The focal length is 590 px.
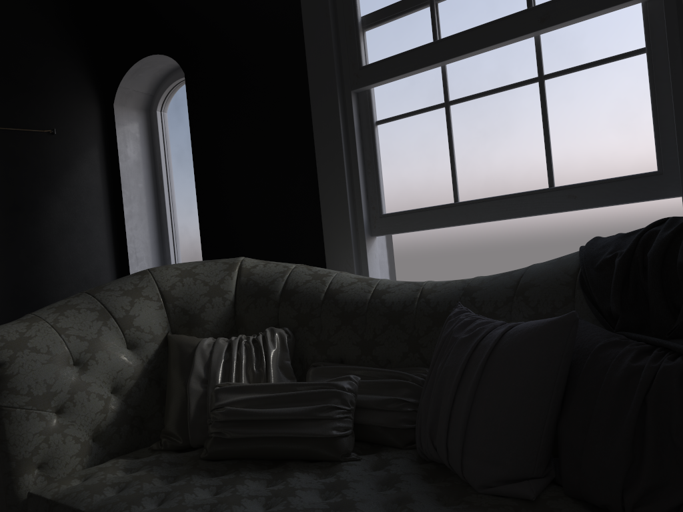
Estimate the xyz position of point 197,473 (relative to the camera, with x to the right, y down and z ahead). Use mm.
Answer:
(-445, 636, 1832)

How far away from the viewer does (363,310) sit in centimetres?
226

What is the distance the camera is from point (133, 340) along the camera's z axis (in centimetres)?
233

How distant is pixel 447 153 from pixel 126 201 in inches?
104

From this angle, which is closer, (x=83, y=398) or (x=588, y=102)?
(x=83, y=398)

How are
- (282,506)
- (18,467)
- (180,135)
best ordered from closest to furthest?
(282,506) → (18,467) → (180,135)

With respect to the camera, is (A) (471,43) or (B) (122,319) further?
(A) (471,43)

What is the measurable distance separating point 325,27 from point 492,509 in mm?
2392

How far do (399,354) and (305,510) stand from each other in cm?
76

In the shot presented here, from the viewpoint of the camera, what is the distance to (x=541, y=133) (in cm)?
243

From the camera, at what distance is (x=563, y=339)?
1.45 m

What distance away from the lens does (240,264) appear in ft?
8.60

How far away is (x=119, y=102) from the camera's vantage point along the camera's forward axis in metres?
4.35

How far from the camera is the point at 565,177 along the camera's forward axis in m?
2.38

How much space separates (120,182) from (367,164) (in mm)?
2250

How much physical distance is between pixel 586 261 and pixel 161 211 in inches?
139

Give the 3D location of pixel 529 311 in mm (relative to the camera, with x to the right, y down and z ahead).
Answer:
(580, 136, 1827)

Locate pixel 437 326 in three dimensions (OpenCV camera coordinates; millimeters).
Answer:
(333, 202, 2043)

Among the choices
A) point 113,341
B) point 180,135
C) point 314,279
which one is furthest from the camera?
point 180,135

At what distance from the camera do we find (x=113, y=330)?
229 cm

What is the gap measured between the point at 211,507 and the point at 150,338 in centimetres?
97

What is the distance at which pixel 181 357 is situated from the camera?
2.27m

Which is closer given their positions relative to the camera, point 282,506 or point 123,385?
point 282,506
